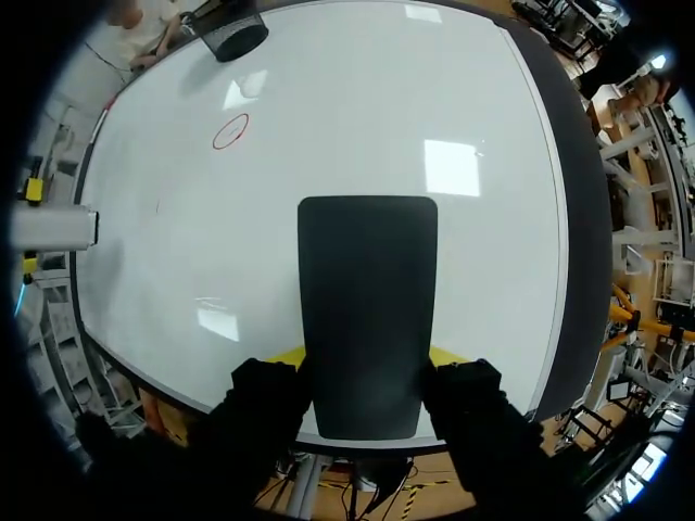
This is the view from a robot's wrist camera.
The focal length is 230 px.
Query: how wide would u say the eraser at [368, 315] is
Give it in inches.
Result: 1.9 in
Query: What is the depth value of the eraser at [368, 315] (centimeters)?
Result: 8.0 cm
